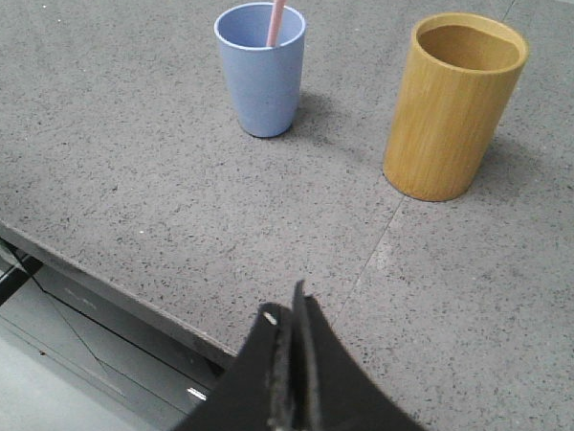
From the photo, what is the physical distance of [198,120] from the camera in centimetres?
49.1

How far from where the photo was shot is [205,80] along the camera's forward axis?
1.759 ft

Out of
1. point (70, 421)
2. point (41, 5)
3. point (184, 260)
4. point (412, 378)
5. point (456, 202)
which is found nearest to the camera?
point (412, 378)

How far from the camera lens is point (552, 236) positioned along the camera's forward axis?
390 millimetres

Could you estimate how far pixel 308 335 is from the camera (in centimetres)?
9.4

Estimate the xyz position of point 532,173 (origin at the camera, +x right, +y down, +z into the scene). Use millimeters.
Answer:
(224, -38, 436)

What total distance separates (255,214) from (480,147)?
0.190 m

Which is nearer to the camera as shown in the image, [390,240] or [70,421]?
[390,240]

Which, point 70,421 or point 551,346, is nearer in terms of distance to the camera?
point 551,346

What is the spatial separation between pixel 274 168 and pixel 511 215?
211 millimetres

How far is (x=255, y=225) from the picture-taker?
400 millimetres

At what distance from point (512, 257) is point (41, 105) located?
48.5cm

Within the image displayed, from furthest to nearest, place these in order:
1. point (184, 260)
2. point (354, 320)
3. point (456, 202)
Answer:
point (456, 202) > point (184, 260) > point (354, 320)

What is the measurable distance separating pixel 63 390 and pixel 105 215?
94.3 cm

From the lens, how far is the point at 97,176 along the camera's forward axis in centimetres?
43.8

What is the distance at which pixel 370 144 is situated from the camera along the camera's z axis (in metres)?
0.464

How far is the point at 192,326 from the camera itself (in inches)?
13.38

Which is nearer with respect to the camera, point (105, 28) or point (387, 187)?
point (387, 187)

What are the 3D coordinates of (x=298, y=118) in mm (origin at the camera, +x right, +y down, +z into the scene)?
(12, -101, 491)

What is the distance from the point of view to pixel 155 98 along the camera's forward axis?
516 millimetres

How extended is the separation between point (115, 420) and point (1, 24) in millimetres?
879

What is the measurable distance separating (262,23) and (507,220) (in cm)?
28.0

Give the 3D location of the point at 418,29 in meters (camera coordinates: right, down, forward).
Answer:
(0.097, -0.137, 0.348)
